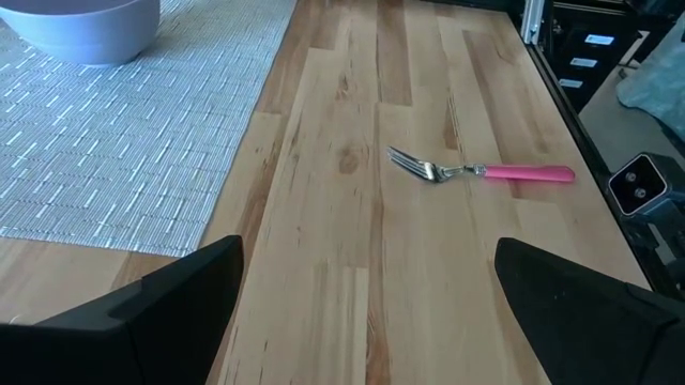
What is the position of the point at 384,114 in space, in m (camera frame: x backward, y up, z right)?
(-0.384, 0.089, 0.044)

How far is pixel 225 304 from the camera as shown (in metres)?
0.09

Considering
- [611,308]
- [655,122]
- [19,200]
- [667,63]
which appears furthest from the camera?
[655,122]

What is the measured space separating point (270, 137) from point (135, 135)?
0.13 meters

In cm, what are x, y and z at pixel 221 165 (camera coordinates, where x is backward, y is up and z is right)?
(-31.3, 2.8, -11.2)

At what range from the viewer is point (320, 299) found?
0.799ft

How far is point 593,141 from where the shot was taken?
0.39m

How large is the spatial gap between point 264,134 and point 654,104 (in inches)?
99.90

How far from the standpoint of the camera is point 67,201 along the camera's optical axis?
0.27 meters

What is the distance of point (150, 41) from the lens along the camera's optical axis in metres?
0.39

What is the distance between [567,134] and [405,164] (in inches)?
8.35

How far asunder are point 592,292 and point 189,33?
20.11 inches

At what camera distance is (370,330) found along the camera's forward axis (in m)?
0.23

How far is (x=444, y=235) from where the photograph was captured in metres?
0.29

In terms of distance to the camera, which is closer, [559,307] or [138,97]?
[559,307]

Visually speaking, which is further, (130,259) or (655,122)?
(655,122)

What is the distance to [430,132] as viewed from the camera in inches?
14.74

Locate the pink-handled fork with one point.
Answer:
(482, 172)
